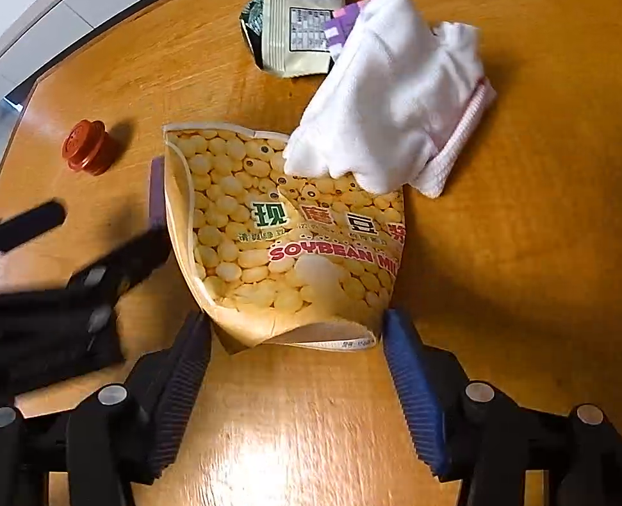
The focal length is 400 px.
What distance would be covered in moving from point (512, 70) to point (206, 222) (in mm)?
159

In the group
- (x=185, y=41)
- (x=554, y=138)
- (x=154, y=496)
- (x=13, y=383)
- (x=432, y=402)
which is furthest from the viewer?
(x=185, y=41)

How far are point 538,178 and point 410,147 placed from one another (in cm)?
6.0

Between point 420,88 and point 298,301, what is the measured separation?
86 millimetres

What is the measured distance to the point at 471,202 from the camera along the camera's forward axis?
0.501 ft

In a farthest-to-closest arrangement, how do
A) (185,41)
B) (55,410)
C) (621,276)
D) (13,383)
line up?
(185,41) → (55,410) → (621,276) → (13,383)

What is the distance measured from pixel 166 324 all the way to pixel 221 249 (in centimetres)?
10.8

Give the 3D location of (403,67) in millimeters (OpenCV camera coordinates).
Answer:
(33, -64, 123)

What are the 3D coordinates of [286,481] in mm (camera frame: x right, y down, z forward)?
(-10, 98, 148)

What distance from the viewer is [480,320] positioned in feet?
0.46

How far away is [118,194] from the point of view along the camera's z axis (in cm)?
24.6

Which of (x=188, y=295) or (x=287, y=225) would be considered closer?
(x=287, y=225)

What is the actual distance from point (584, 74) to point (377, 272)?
0.15 meters

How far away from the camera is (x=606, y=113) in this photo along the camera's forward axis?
0.13 metres

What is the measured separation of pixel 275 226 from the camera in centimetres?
11.4

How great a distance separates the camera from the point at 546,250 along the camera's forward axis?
135 mm

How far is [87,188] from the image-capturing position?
26.6 cm

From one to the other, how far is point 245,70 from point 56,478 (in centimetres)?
30.4

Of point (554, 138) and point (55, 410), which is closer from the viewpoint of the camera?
point (554, 138)

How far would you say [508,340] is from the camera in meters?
0.13

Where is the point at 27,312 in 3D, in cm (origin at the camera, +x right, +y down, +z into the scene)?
(-10.0, 2.3, 11.2)

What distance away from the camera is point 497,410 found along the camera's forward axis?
0.222ft

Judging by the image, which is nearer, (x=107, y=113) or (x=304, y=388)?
(x=304, y=388)
